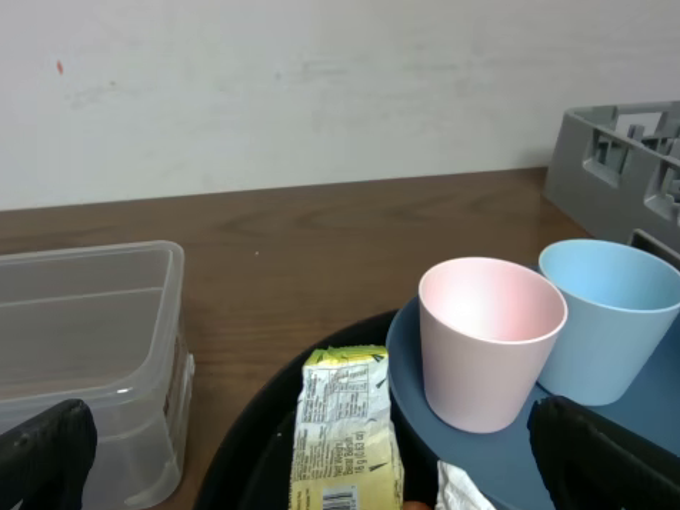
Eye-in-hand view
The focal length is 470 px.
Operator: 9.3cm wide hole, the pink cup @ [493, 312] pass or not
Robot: Yep.
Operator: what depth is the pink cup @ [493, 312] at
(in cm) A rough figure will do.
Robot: 28
